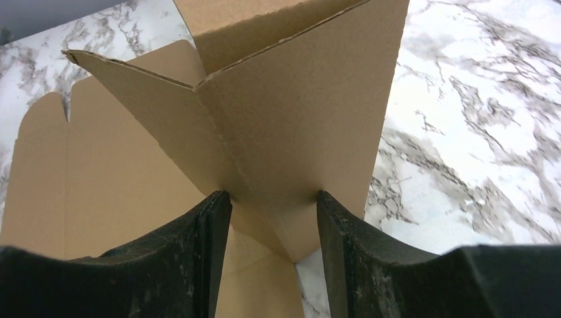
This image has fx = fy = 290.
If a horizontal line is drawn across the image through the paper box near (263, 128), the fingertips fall below it.
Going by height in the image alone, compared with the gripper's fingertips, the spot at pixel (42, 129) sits higher.
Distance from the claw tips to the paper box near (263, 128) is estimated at 6cm.
